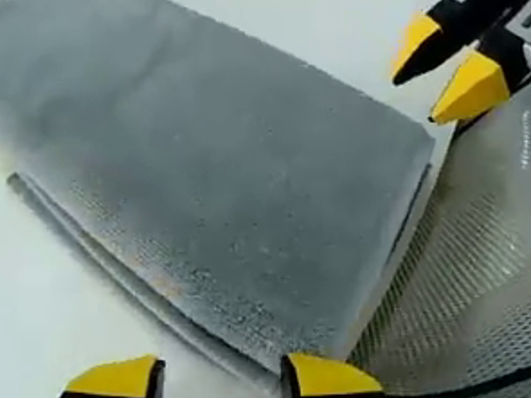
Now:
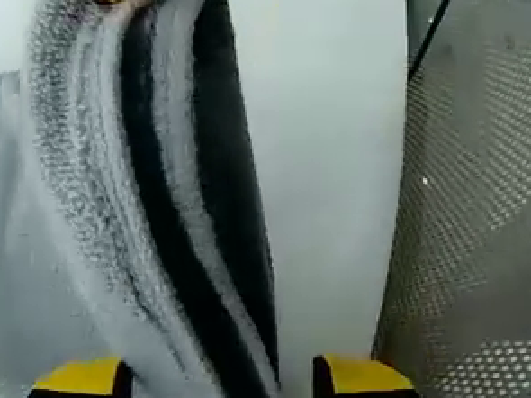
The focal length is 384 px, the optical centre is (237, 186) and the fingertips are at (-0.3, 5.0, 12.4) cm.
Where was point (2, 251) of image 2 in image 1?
[118, 106]
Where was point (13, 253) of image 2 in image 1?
[130, 112]
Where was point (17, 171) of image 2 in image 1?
[160, 64]
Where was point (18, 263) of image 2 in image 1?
[134, 121]
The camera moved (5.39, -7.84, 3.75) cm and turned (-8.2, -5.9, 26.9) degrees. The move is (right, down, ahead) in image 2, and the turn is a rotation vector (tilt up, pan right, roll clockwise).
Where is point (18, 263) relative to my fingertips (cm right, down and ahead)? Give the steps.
Match in image 1: (134, 121)
Lens distortion: too large to triangulate
Estimated depth: about 16.0 cm
Right of the camera: about -10.5 cm
Down from the camera: about 3.7 cm
From the fingertips = (right, down, depth) - fingertips = (-10.5, 3.7, 16.0) - (-0.3, 5.0, 12.4) = (-10.2, -1.3, 3.6) cm
Between the fingers? no
